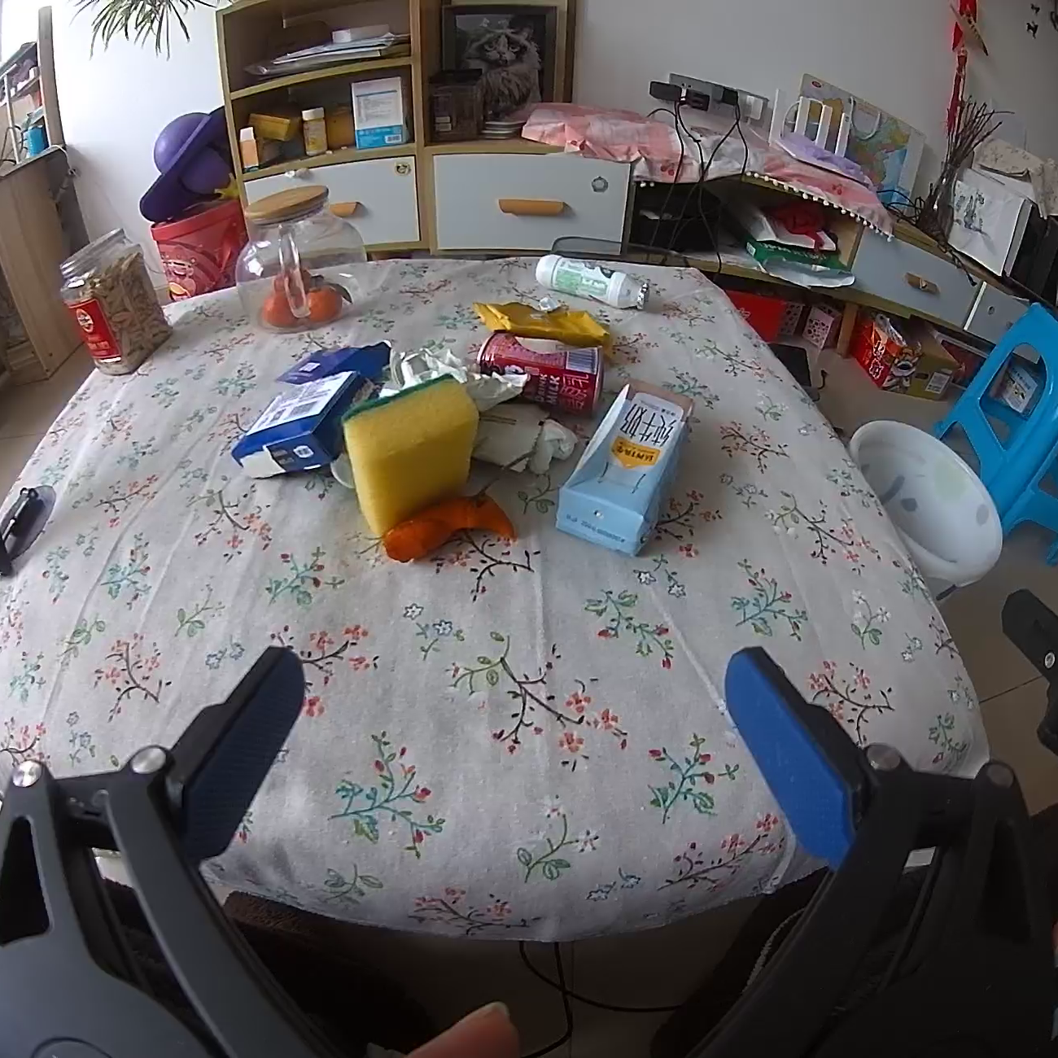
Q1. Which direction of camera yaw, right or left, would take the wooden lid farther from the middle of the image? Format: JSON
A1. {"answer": "right"}

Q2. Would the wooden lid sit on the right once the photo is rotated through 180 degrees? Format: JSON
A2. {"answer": "yes"}

